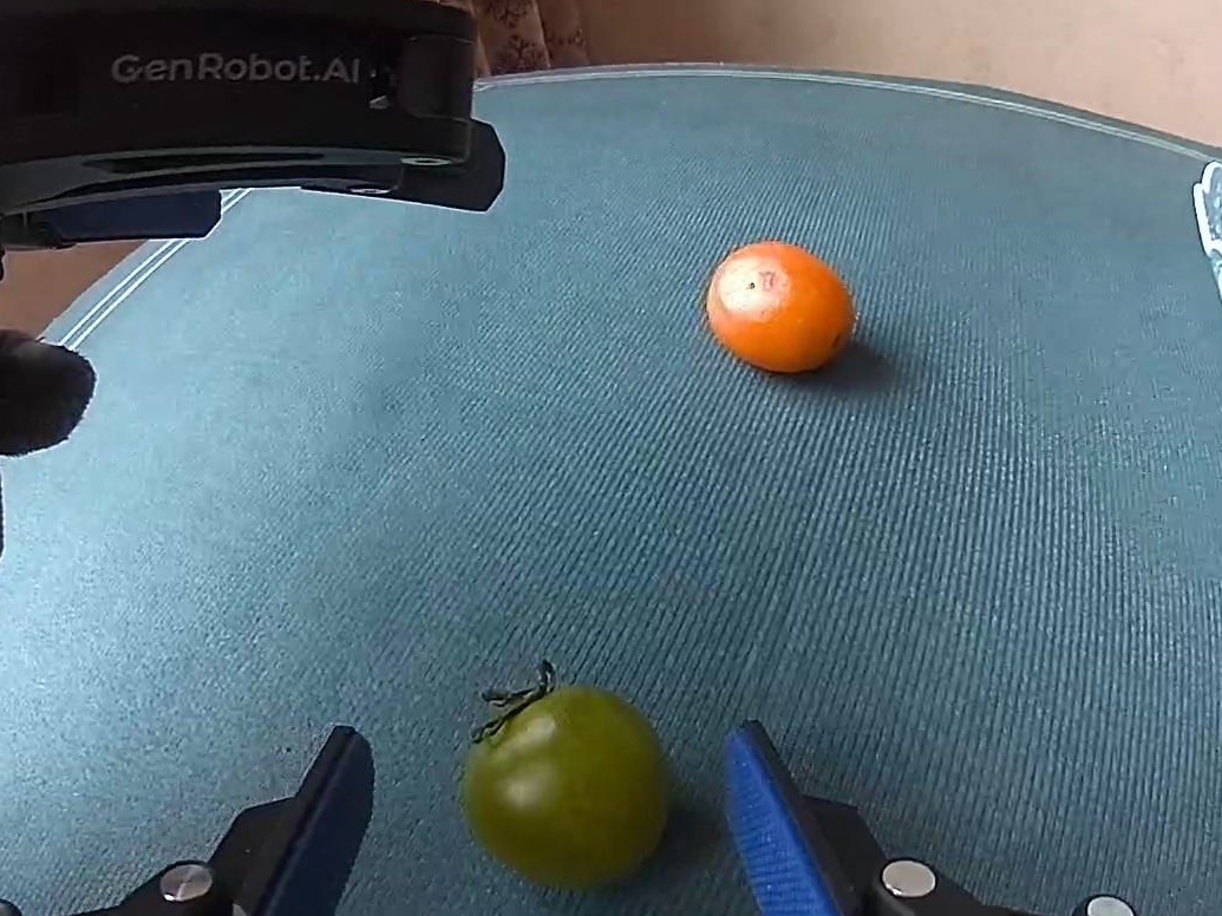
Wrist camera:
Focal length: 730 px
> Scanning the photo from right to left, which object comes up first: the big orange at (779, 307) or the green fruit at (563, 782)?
the big orange
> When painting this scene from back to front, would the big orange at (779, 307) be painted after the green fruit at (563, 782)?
no
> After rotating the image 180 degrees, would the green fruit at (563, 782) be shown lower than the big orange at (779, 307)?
no
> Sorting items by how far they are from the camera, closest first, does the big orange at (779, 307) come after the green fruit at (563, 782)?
yes
